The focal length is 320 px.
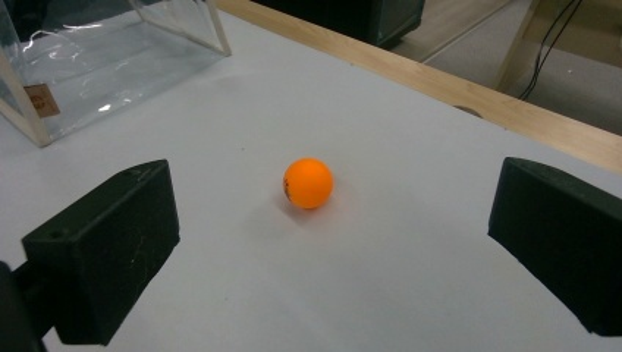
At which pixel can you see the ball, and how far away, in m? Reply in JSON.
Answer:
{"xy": [308, 182], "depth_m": 0.240}

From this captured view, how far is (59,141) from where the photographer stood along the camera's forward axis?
1.059 ft

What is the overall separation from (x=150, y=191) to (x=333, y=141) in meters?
0.254

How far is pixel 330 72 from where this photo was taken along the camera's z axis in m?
0.407

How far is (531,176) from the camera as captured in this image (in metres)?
0.077

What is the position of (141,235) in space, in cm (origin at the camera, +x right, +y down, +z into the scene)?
(-3.8, 1.3, 7.1)

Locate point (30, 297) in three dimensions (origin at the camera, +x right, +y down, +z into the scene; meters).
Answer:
(-0.046, 0.020, 0.052)

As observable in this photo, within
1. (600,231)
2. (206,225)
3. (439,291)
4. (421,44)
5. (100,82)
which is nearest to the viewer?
(600,231)

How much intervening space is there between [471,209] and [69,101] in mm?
444

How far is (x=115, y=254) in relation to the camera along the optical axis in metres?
0.063

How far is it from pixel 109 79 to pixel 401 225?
39.5 cm

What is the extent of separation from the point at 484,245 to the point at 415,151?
0.108m

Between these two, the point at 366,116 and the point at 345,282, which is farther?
the point at 366,116

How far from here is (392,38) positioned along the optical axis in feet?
6.590

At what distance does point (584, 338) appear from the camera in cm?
19.0

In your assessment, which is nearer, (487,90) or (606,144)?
(606,144)

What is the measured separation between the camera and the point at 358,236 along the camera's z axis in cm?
24.3

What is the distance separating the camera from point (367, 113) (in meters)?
0.349
